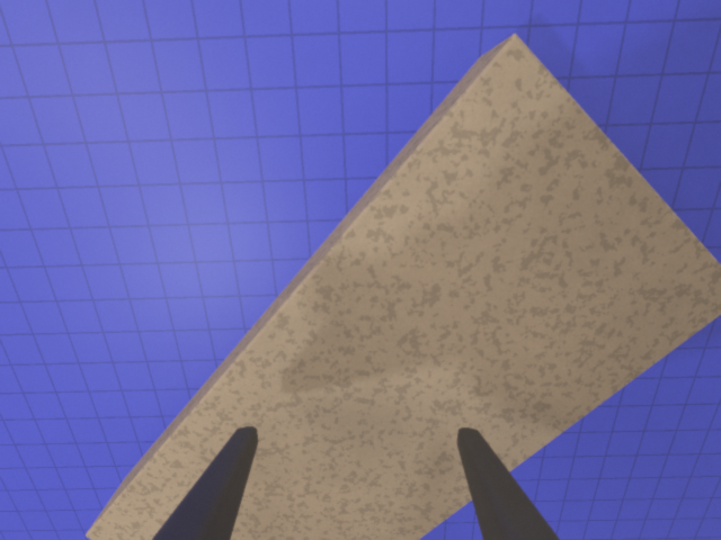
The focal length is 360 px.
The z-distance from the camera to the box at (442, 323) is 9.8 cm.
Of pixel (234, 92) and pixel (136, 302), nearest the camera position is pixel (234, 92).
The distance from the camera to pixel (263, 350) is 10.1 cm.
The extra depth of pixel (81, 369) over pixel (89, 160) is 2.6 cm.
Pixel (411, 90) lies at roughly 10.1 cm from the camera.
